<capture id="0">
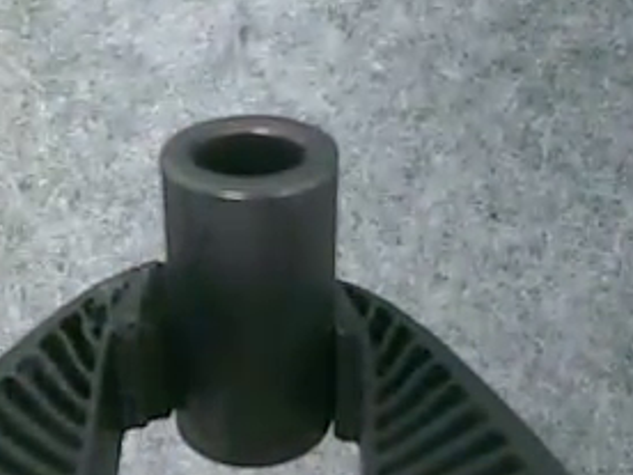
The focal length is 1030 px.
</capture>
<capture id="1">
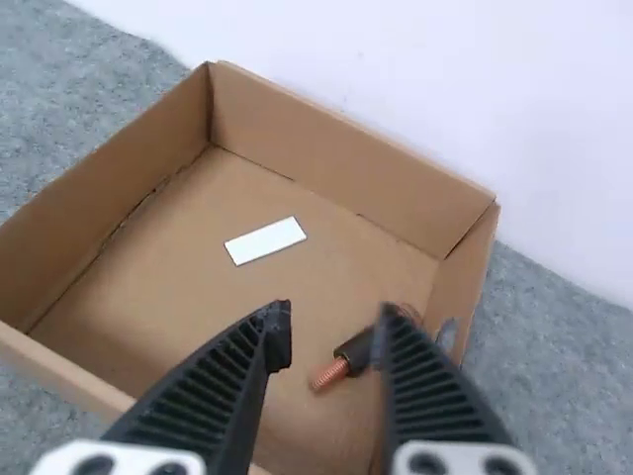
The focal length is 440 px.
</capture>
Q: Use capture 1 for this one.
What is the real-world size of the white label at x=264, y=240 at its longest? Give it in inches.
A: It comes to about 2.0 in.
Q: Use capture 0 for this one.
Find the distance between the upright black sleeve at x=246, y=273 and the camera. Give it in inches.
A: Depth: 4.5 in.
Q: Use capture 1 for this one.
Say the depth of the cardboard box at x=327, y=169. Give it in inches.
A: Looks like 11.3 in.
